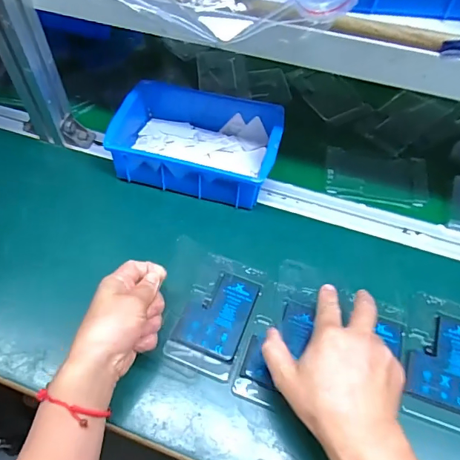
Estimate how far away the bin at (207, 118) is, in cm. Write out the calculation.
Edge pixels: (110, 121), (275, 160)
Actual span ≈ 22.1 cm
Span in the image = √((275 - 110)² + (160 - 121)²) = 170 px
Focal length ≈ 430 px
Distance = focal length × actual span / span in the image = 430 × 22.1 / 170 = 55.9 cm
